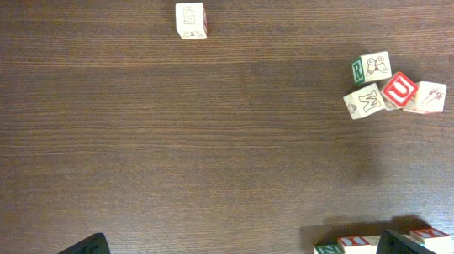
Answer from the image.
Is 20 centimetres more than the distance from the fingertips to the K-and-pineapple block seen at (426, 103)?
no
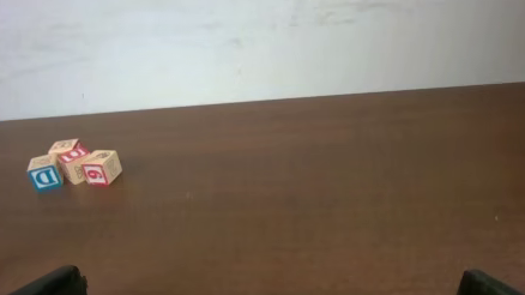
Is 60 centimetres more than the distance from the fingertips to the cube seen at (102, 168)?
yes
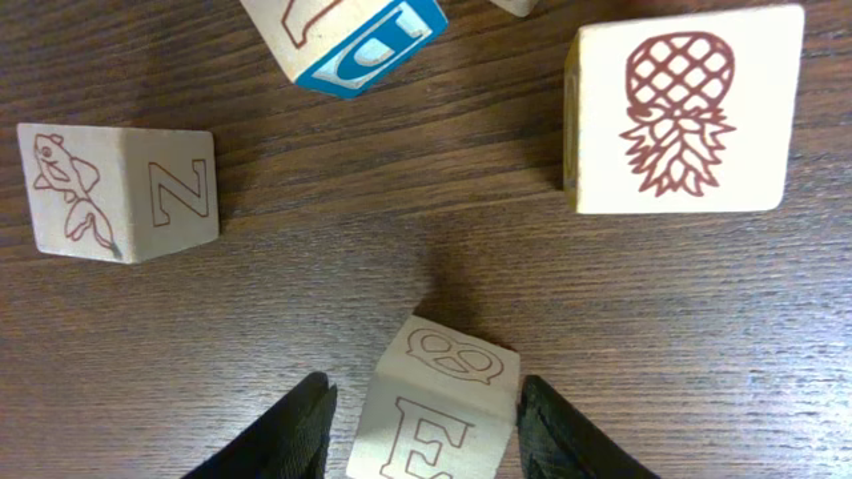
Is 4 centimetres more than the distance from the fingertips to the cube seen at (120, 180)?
no
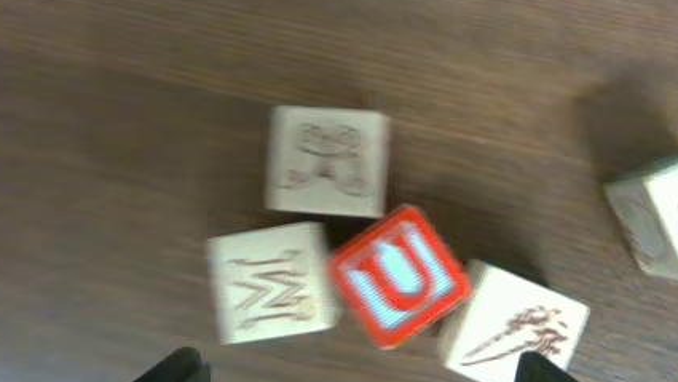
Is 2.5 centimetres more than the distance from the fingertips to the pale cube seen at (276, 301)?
no
